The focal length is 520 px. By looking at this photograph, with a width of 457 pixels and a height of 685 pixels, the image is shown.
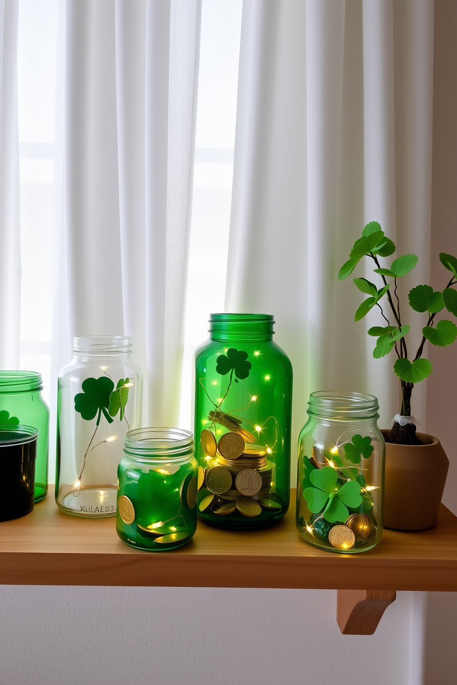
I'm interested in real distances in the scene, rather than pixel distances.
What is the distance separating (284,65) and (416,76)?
202 mm

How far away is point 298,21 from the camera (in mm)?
825

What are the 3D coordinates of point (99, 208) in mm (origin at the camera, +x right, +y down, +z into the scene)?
(-202, -209, 820)

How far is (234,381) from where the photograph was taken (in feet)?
2.45

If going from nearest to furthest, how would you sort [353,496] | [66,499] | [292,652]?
[353,496]
[66,499]
[292,652]

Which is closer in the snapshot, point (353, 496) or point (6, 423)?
point (353, 496)

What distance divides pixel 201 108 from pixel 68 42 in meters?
0.21

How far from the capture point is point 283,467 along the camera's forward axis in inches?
29.4

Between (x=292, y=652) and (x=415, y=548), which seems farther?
(x=292, y=652)

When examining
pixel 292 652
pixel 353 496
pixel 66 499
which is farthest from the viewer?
pixel 292 652

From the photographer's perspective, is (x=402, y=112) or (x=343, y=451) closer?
(x=343, y=451)

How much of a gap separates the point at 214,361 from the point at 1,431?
310mm

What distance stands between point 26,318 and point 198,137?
15.9 inches

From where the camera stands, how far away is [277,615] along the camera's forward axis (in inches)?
36.1

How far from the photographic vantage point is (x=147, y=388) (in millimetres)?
801

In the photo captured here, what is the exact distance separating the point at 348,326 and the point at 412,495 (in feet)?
0.91

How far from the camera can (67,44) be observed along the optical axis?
0.77 m

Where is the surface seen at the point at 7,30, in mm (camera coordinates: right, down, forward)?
(-328, -463, 778)

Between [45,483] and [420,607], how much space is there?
63 centimetres

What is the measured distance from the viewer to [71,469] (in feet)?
2.51

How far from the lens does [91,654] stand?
92 centimetres

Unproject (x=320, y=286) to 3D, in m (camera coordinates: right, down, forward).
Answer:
(0.14, -0.09, 0.79)

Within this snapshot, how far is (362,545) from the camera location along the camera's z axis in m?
0.64
